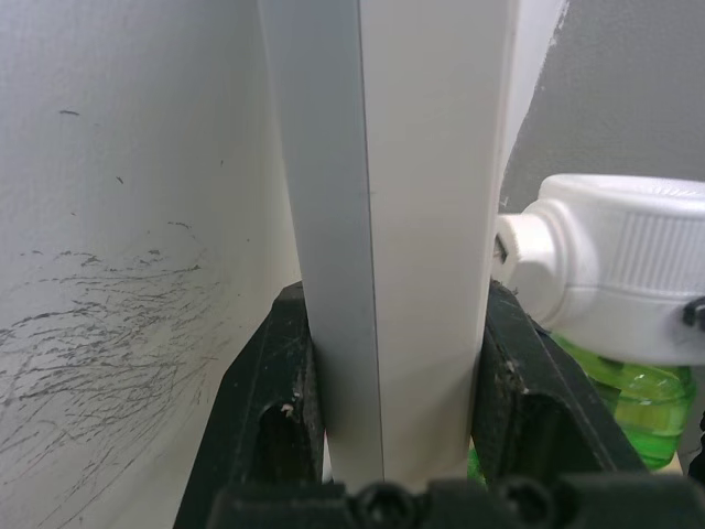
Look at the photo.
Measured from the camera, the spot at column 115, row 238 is 9.7 cm away.
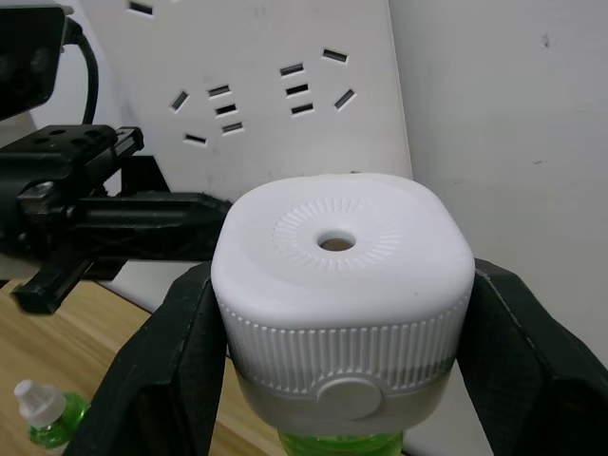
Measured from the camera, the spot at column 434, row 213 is 9.0 cm away.
